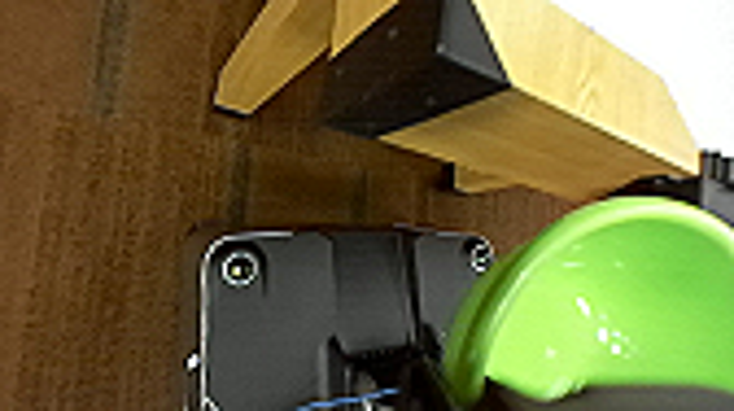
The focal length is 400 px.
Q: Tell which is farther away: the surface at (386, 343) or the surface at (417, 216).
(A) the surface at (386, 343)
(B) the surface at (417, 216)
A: (B)
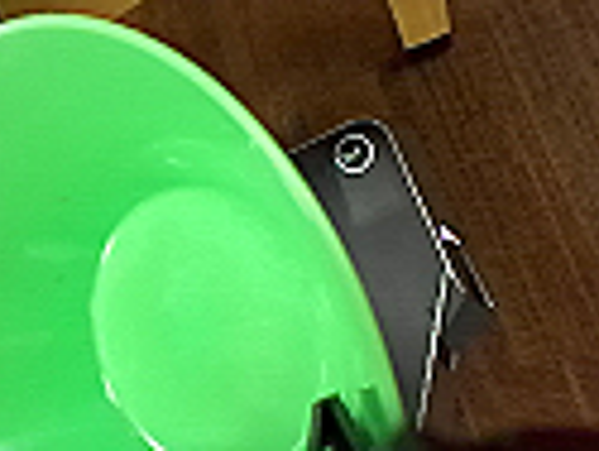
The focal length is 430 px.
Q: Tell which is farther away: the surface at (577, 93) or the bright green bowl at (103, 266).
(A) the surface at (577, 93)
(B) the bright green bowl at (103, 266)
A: (A)
